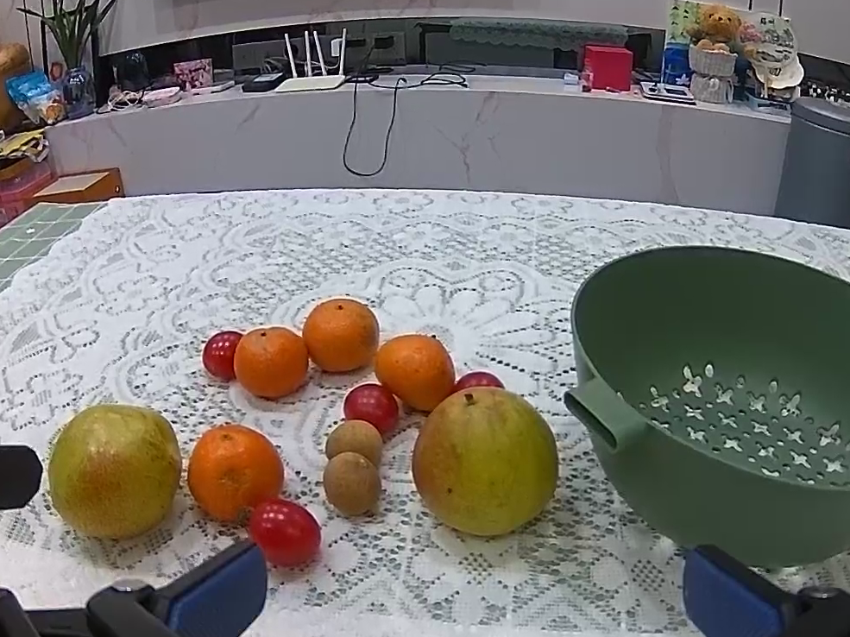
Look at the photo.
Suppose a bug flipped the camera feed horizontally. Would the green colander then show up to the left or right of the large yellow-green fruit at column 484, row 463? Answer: left
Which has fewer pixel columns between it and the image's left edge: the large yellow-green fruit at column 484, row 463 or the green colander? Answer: the large yellow-green fruit
